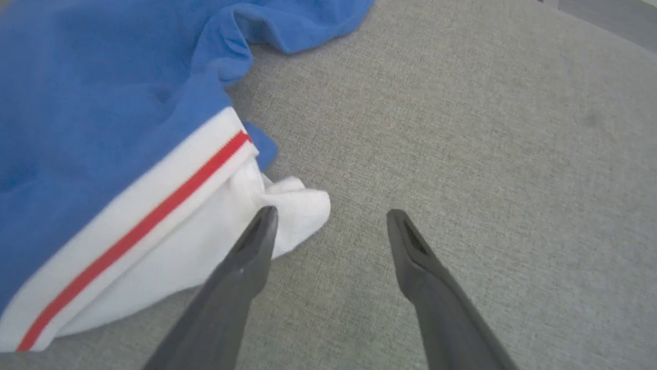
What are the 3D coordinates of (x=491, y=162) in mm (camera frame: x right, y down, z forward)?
(95, -13, 163)

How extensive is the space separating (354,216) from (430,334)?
8.0 centimetres

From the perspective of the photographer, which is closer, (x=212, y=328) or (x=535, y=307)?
(x=212, y=328)

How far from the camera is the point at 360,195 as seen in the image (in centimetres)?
15.1

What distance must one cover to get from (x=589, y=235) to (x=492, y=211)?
0.188ft

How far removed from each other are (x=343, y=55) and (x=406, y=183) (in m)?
0.094

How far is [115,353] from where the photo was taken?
4.92 inches

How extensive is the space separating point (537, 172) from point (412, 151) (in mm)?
75

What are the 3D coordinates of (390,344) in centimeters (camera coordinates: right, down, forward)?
(3.0, 7.6, 13.0)

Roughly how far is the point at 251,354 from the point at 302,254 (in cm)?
5.1

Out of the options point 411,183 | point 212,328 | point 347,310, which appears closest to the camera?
point 212,328

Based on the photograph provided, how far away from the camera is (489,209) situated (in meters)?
0.153

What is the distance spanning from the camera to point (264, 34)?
6.66 inches

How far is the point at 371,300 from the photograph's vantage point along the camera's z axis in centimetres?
13.6

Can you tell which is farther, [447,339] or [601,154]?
[601,154]

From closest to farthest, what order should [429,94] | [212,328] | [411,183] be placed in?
[212,328], [411,183], [429,94]

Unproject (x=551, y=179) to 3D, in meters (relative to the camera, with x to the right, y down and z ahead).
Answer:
(0.131, -0.003, 0.163)

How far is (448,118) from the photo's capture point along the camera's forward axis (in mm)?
172

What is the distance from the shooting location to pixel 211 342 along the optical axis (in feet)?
0.197

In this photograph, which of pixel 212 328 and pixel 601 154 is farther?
pixel 601 154

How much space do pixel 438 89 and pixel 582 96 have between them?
105 millimetres

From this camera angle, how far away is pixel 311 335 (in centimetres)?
13.0

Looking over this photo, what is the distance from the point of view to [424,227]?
148 mm
